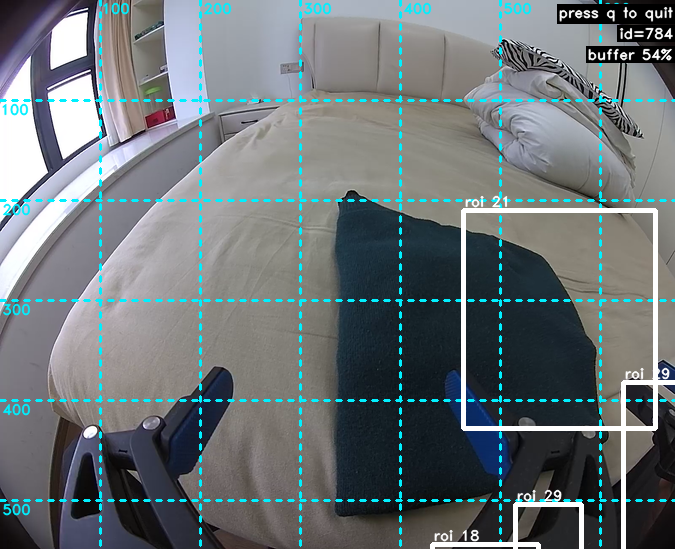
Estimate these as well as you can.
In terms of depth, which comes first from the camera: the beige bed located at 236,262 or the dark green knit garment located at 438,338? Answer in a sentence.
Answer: Between the beige bed located at 236,262 and the dark green knit garment located at 438,338, the one that comes first in depth is the dark green knit garment.
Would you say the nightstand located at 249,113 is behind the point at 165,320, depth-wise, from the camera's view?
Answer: Yes.
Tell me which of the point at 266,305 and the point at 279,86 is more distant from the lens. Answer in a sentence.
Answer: Ranking the point at 266,305 and the point at 279,86 by depth, the farther comes out as the point at 279,86.
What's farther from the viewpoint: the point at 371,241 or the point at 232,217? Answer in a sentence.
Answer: Comparing the point at 232,217 and the point at 371,241, the more distant object is the point at 232,217.
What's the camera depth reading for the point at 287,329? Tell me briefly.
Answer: The point at 287,329 is at a depth of 7.8 inches.
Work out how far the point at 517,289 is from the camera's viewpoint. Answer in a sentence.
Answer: Along the camera's viewing axis, the point at 517,289 is 8.4 inches out.
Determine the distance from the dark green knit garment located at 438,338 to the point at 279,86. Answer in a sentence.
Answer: Between the dark green knit garment located at 438,338 and the point at 279,86, the distance is 86.7 inches.
